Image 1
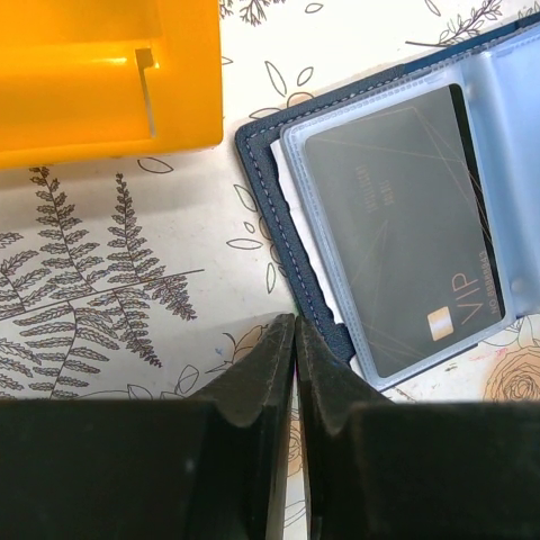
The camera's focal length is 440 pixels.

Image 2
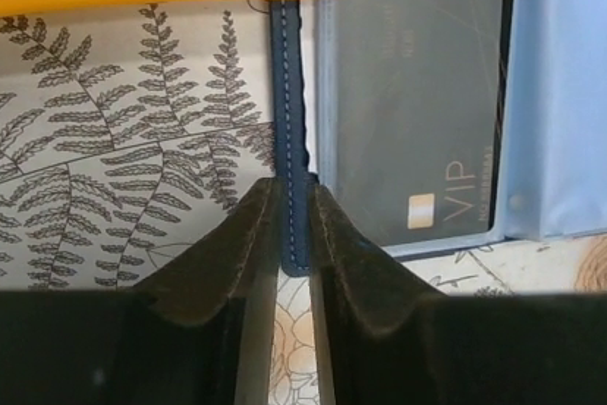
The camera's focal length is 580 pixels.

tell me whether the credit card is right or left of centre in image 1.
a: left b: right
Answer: b
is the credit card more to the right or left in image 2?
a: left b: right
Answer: b
